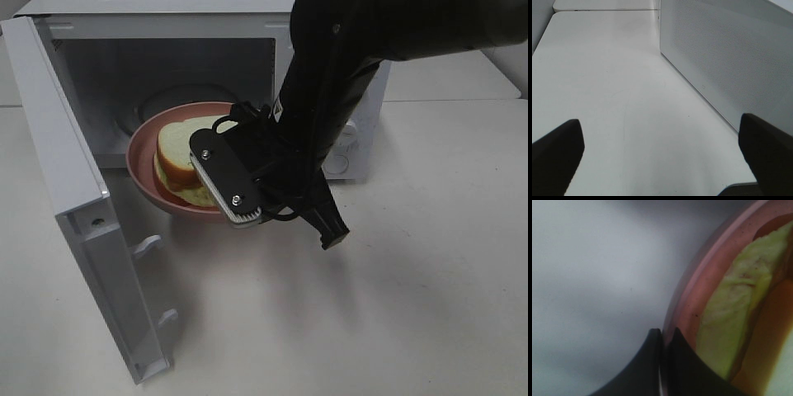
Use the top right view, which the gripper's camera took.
Give me the depth of point (655, 115).
a. 0.223 metres
b. 0.436 metres
c. 0.058 metres
d. 0.114 metres
-> b. 0.436 metres
So how far away from us is the white perforated panel at (727, 53) in this picture?
a. 0.340 metres
b. 0.194 metres
c. 0.596 metres
d. 1.044 metres
-> a. 0.340 metres
Checking: how far is point (640, 135) from my camera right now?
a. 0.405 metres
b. 0.729 metres
-> a. 0.405 metres
Determine whether point (734, 110) or point (578, 130) is closer to the camera.
a. point (578, 130)
b. point (734, 110)
-> a. point (578, 130)
Which is nearer in depth, point (721, 49) or point (715, 90)?
a. point (715, 90)
b. point (721, 49)
-> b. point (721, 49)
